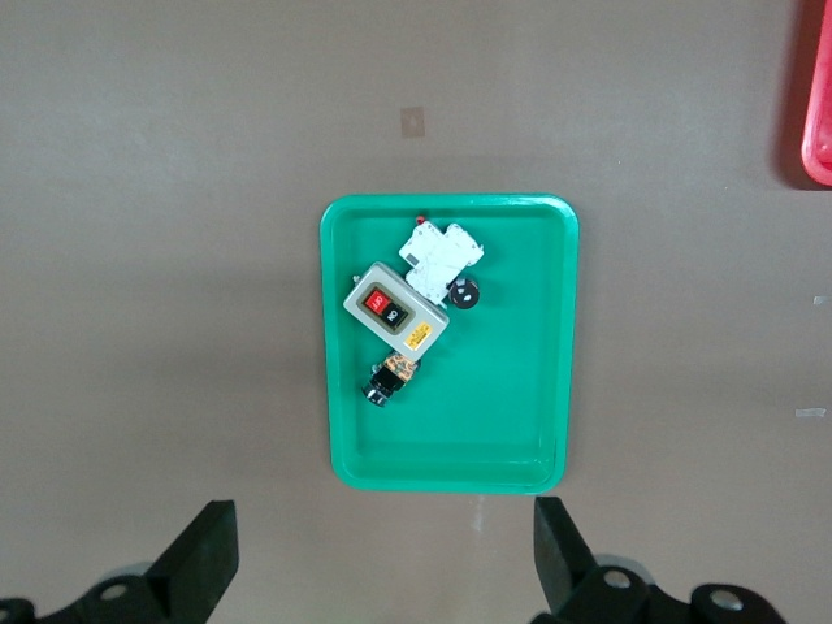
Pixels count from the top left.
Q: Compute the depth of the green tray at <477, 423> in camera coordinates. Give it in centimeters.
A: about 58.2 centimeters
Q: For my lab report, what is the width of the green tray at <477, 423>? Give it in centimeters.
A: about 26.0 centimeters
